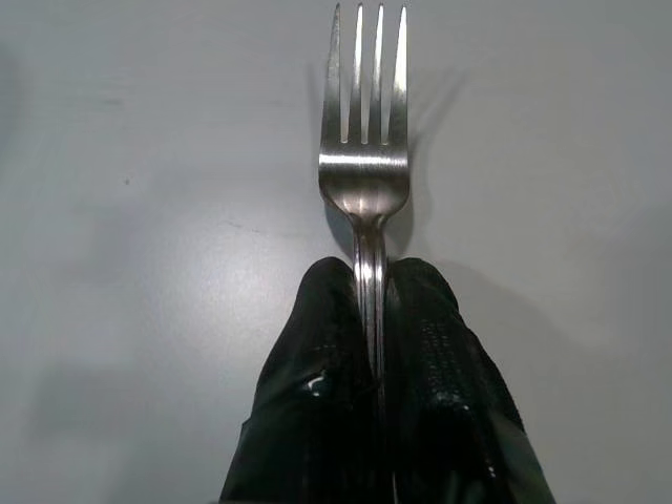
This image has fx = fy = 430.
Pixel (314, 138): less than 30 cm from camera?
Yes.
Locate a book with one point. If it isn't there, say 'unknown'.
unknown
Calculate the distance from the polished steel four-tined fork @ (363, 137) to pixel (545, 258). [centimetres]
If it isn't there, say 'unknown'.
5.8 cm.
